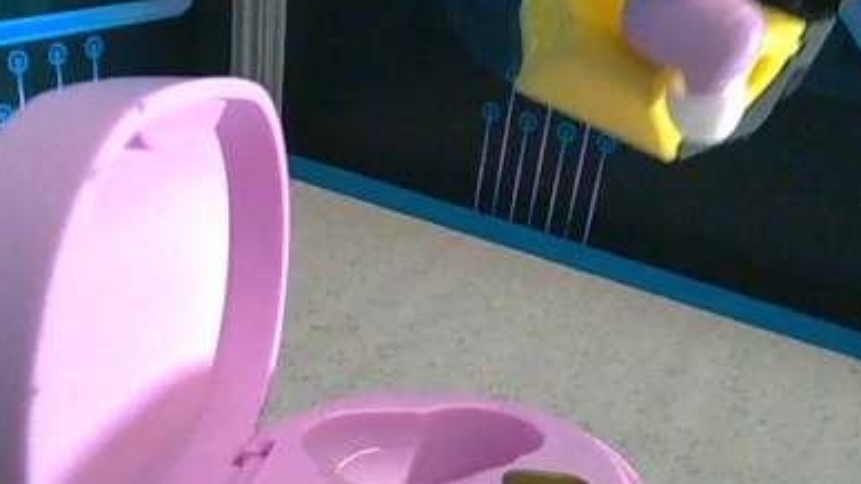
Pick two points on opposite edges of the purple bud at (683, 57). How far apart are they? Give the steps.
Actual span: about 1.8 cm
Opposite edges: (627, 40), (746, 77)
Apparent span = sqrt((746 - 627)^2 + (77 - 40)^2) = 125 px
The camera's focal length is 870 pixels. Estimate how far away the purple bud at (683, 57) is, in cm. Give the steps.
Distance = focal length * actual span / apparent span = 870 * 1.8 / 125 = 12.5 cm
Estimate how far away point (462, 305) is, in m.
0.64
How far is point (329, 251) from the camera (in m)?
0.70
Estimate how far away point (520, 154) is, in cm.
78.1
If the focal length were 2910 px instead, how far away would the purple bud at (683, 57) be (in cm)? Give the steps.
Distance = focal length * actual span / apparent span = 2910 * 1.8 / 125 = 41.9 cm
